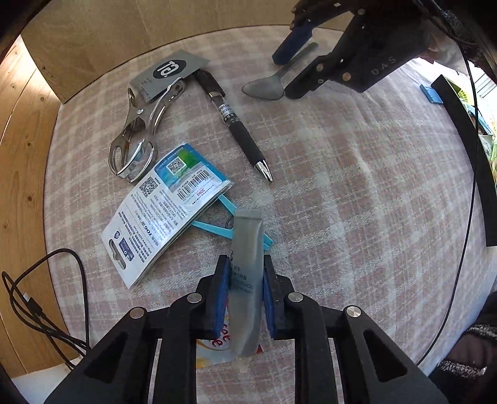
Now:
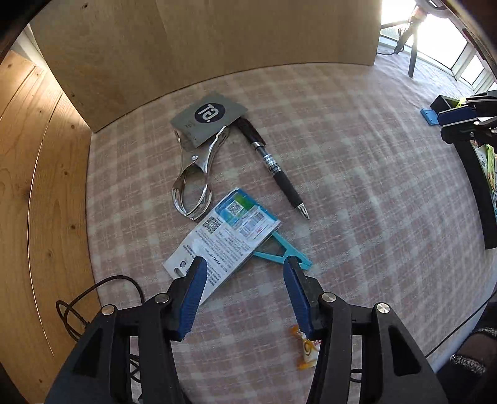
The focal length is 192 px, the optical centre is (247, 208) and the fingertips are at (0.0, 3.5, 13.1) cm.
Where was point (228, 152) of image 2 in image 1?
[182, 106]
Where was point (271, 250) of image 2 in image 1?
[219, 221]
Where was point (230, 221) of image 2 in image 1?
[169, 181]
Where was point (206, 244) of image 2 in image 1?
[140, 210]
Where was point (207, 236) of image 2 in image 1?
[142, 200]
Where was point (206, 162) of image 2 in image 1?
[151, 115]
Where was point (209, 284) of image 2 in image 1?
[139, 261]
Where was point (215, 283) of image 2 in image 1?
[145, 259]
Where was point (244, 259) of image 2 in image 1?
[179, 230]
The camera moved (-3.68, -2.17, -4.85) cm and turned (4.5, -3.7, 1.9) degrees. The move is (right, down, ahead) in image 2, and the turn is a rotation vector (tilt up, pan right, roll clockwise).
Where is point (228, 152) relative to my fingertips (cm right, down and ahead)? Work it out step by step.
Same point in image 1: (182, 106)
Lens distortion: too large to triangulate
Estimated depth ≈ 23.5 cm
Right of the camera ≈ -2.3 cm
Down from the camera ≈ -7.1 cm
From the fingertips = (right, down, depth) − fingertips = (-2.3, -7.1, 23.5) − (0.0, 3.5, 13.1) = (-2.3, -10.6, 10.4) cm
Between the fingers? no
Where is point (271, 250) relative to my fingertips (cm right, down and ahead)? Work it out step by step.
Same point in image 1: (219, 221)
Lens distortion: small
Corrected for the turn = (219, 221) rotated by (-4.5, 3.7, -1.9) degrees = (232, 237)
Disparity in x = 232 − 271 = -39 px
Pixels from centre = 232 − 247 = -15 px
Depth = (focal length × move right − pixels from centre × move ahead) ÷ disparity = (192 × (-3.68) − (-15) × (-4.85)) ÷ (-39) = (-706.56 − 72.75) ÷ (-39) = -779.31 ÷ (-39) = 20.0 cm
Right of the camera = (x − centre x) × depth ÷ focal length = (271 − 247) × 20.0 ÷ 192 = 2.5 cm
Down from the camera = (y − centre y) × depth ÷ focal length = (250 − 208) × 20.0 ÷ 192 = 4.4 cm
From the fingertips = (right, down, depth) − fingertips = (2.5, 4.4, 20.0) − (0.0, 3.5, 13.1) = (2.5, 0.9, 6.9) cm
Between the fingers? no
